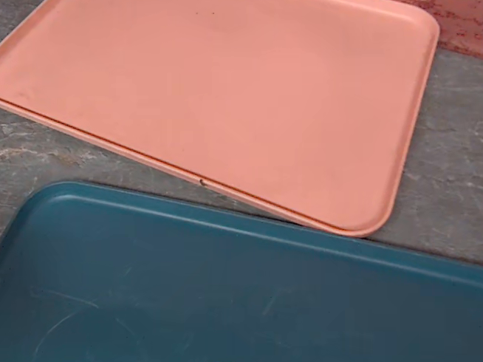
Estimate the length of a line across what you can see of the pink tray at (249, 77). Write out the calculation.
Physical span: about 38.4 cm
Edges: (20, 23), (411, 129)
Apparent span = sqrt((411 - 20)^2 + (129 - 23)^2) = 405 px
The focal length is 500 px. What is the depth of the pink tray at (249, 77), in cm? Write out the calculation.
Depth = focal length * physical span / apparent span = 500 * 38.4 / 405 = 47.4 cm
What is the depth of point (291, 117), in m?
0.425
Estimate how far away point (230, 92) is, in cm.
44.6
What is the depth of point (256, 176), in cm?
39.1
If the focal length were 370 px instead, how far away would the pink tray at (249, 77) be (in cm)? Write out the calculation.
Depth = focal length * physical span / apparent span = 370 * 38.4 / 405 = 35.1 cm
